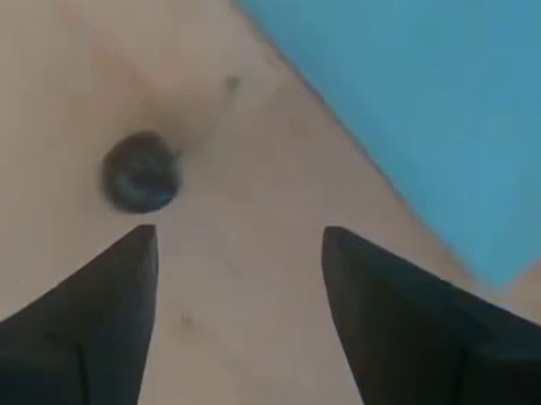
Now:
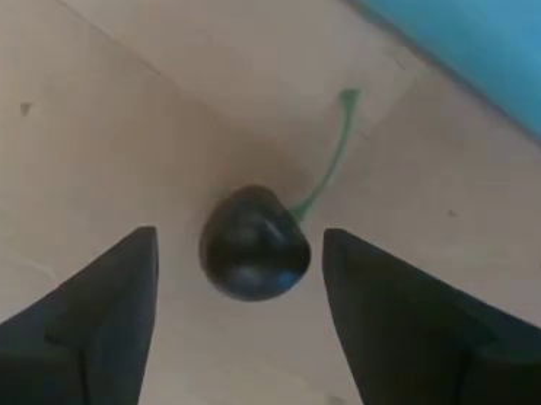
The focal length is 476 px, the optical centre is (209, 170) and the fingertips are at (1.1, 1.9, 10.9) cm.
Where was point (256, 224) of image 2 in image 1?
[142, 157]
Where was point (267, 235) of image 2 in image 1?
[149, 166]
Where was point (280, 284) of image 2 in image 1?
[155, 204]
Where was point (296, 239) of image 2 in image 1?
[171, 171]
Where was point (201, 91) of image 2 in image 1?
[129, 50]
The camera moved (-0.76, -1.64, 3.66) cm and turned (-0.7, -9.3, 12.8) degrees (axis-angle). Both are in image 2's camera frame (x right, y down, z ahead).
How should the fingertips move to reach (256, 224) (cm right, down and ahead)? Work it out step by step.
Match in image 1: (142, 157)
Lens distortion: small
Without the rotation = (142, 157) rotated by (0.7, 9.3, -12.8) degrees = (217, 158)
Parallax in y = 158 - 224 = -66 px
Pixels from centre = 158 - 170 = -12 px
Depth = (focal length * move down - pixels from centre * move ahead) / parallax = (476 * (-1.64) - (-12) * 3.66) / (-66) = (-780.64 - (-43.92)) / (-66) = -736.72 / (-66) = 11.2 cm
Right of the camera = (x - centre x) * depth / focal length = (256 - 209) * 11.2 / 476 = 1.1 cm
Down from the camera = (y - centre y) * depth / focal length = (224 - 170) * 11.2 / 476 = 1.3 cm
From the fingertips = (right, down, depth) - fingertips = (1.1, 1.3, 11.2) - (1.1, 1.9, 10.9) = (0.0, -0.6, 0.3) cm
Between the fingers? yes
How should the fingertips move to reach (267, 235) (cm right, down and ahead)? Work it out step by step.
Match in image 1: (149, 166)
Lens distortion: small
Without the rotation = (149, 166) rotated by (0.7, 9.3, -12.8) degrees = (226, 165)
Parallax in y = 165 - 235 = -70 px
Pixels from centre = 165 - 170 = -5 px
Depth = (focal length * move down - pixels from centre * move ahead) / parallax = (476 * (-1.64) - (-5) * 3.66) / (-70) = (-780.64 - (-18.3)) / (-70) = -762.34 / (-70) = 10.9 cm
Right of the camera = (x - centre x) * depth / focal length = (267 - 209) * 10.9 / 476 = 1.3 cm
Down from the camera = (y - centre y) * depth / focal length = (235 - 170) * 10.9 / 476 = 1.5 cm
From the fingertips = (right, down, depth) - fingertips = (1.3, 1.5, 10.9) - (1.1, 1.9, 10.9) = (0.2, -0.4, 0.0) cm
Between the fingers? yes
